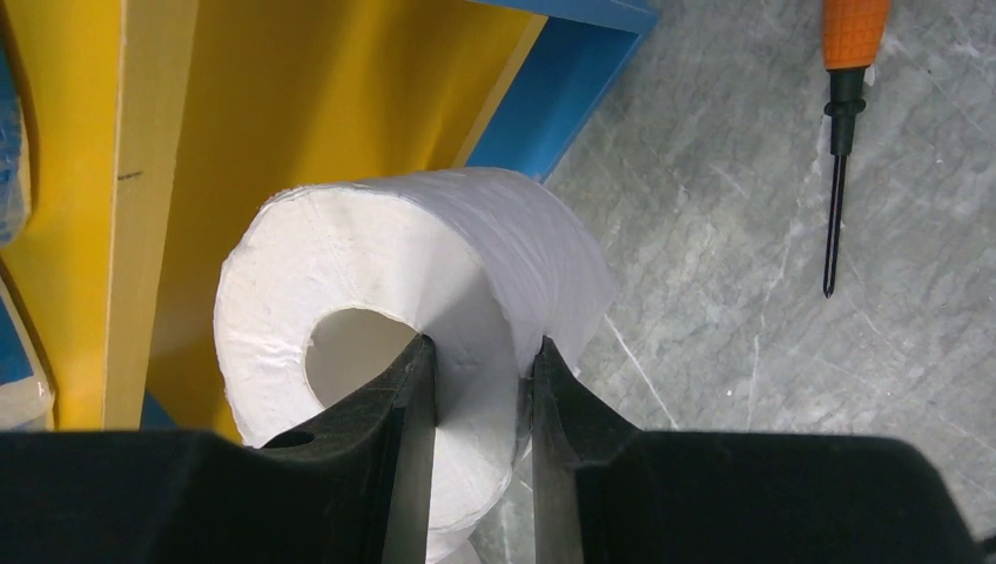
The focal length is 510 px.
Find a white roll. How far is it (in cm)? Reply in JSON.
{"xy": [448, 255], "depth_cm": 12.4}
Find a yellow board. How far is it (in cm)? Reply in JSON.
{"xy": [341, 87], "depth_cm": 23.7}
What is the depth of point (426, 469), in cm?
10.2
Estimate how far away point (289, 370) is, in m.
0.150
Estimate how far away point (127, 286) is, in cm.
12.6
